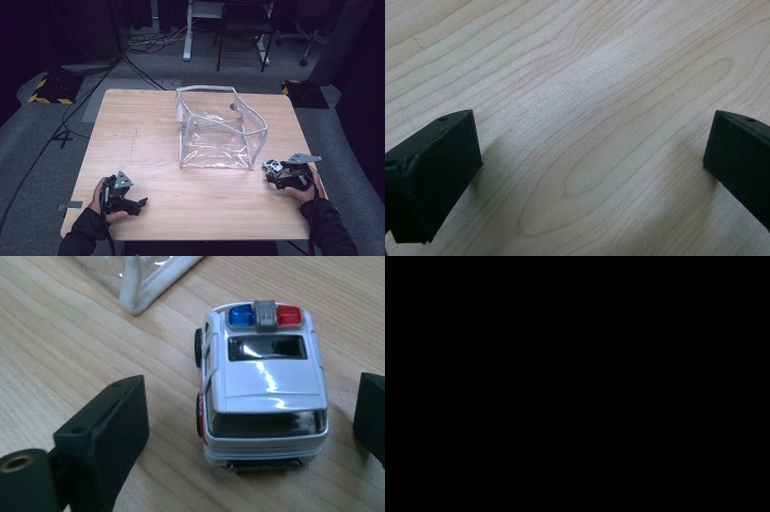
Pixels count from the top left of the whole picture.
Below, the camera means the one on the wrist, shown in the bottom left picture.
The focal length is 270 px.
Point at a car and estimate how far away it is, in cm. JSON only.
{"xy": [262, 385], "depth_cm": 7.7}
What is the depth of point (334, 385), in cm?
11.1
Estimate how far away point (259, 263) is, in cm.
14.5
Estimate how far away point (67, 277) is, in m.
0.141
